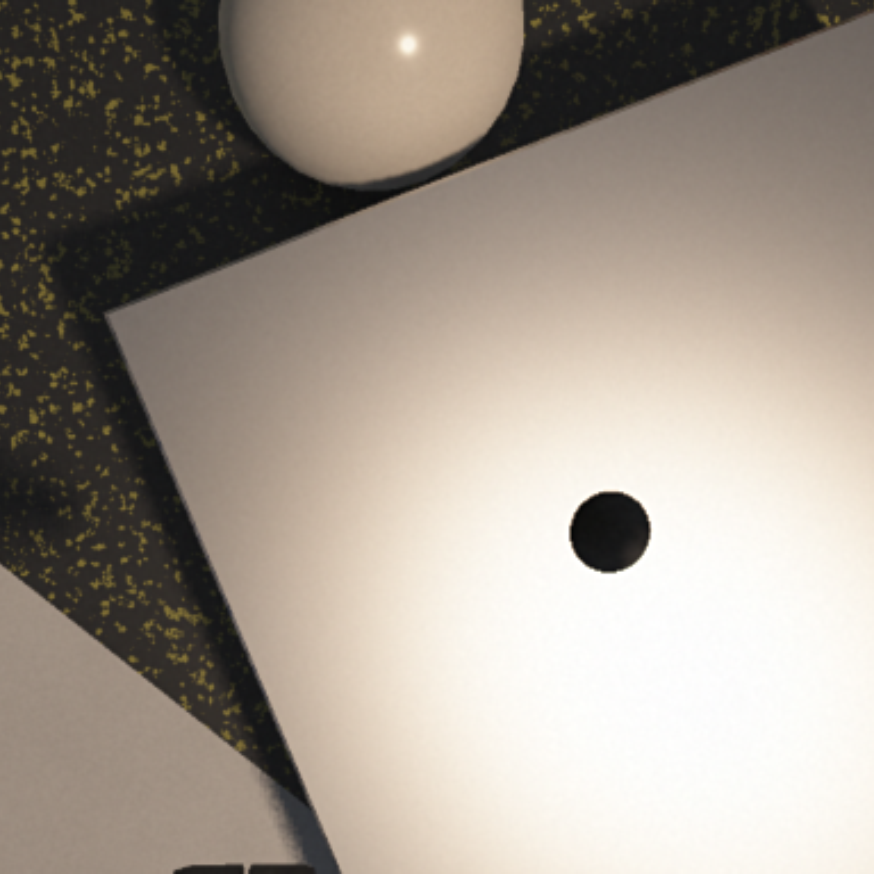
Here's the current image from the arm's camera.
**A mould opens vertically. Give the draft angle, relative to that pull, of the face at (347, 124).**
40°

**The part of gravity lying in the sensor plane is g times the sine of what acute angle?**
9°

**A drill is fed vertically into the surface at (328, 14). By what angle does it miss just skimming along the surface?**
67°

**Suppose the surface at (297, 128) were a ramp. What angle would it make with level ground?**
63°

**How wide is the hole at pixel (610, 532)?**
1.1 cm

